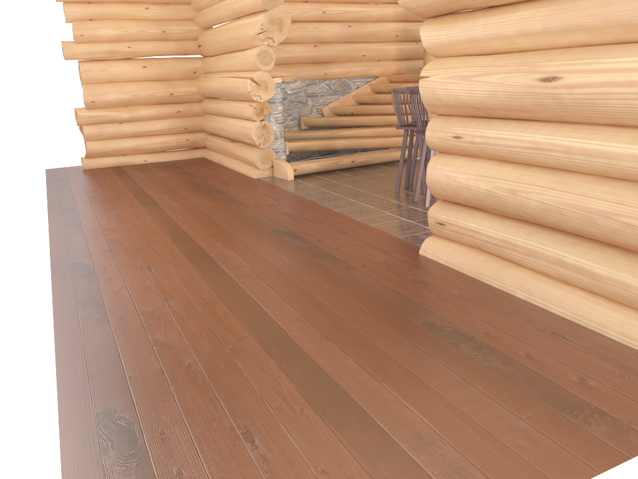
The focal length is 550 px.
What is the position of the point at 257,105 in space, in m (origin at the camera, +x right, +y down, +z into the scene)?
(-0.94, -2.06, 8.48)

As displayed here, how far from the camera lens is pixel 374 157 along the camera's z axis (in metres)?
9.24

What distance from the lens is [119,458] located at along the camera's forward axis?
239 centimetres

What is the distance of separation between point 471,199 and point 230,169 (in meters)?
6.22

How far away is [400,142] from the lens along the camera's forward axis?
9.70 metres

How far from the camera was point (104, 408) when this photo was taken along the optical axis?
109 inches

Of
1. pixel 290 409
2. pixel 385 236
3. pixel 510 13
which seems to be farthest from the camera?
pixel 385 236

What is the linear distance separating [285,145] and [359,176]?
135 centimetres

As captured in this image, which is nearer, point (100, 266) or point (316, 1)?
point (100, 266)

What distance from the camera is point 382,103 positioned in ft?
34.0

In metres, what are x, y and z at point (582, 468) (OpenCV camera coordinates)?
(1.05, 0.91, 2.20)

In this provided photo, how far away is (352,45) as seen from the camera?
1023 centimetres

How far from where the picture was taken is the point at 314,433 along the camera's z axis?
249cm

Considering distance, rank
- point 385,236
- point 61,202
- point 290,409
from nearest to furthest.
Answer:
point 290,409 < point 385,236 < point 61,202

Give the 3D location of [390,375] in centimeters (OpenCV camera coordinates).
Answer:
(38, 72, 294)

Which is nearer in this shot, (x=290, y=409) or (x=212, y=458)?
(x=212, y=458)

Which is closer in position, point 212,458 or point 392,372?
point 212,458

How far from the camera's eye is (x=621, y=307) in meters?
3.25

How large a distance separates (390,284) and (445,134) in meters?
1.28

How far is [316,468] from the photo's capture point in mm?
2274

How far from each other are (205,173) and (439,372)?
721 cm

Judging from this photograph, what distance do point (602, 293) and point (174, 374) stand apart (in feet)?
8.41

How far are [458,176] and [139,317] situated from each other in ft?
8.47
